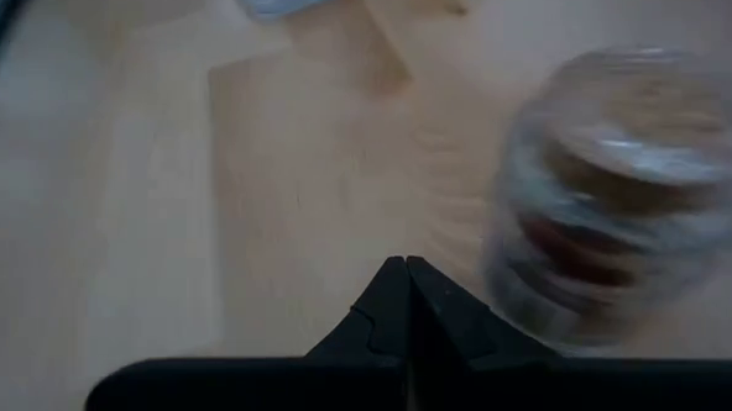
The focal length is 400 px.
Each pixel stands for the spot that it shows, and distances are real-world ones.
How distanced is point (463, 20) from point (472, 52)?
22 millimetres

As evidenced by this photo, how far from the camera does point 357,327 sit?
6.7 centimetres

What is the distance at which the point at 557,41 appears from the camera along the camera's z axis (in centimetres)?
15.2

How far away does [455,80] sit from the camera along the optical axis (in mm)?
148

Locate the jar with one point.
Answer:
(606, 191)

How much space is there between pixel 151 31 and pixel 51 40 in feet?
0.195

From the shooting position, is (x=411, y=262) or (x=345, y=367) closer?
(x=345, y=367)

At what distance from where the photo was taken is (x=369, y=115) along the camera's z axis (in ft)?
0.475

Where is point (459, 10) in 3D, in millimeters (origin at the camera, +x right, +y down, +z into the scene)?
(40, -84, 172)

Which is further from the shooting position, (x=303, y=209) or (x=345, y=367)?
(x=303, y=209)

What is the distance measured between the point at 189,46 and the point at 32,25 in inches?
4.39

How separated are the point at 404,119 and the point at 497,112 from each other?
3.1cm

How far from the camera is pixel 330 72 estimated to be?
0.162 metres

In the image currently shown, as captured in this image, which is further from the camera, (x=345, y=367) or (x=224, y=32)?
(x=224, y=32)

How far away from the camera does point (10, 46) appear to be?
21.3 centimetres

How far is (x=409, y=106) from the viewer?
0.144m

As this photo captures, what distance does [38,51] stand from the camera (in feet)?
0.676

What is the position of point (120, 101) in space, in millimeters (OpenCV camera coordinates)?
(-106, -45, 172)
